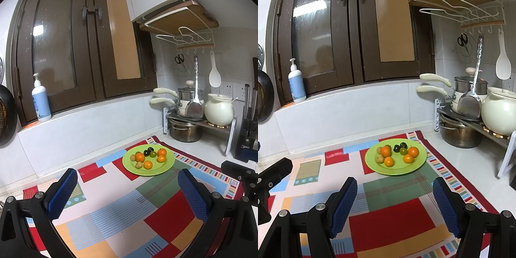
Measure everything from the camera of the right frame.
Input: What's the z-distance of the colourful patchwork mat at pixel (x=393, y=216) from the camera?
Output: 28.5 cm
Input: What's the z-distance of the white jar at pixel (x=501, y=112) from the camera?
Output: 28.9 cm
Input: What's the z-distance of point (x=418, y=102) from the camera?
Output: 61.7 cm
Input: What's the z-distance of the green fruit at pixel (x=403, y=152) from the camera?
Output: 50.1 cm
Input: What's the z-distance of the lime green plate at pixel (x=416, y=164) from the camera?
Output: 43.4 cm
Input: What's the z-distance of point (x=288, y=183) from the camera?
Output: 40.5 cm
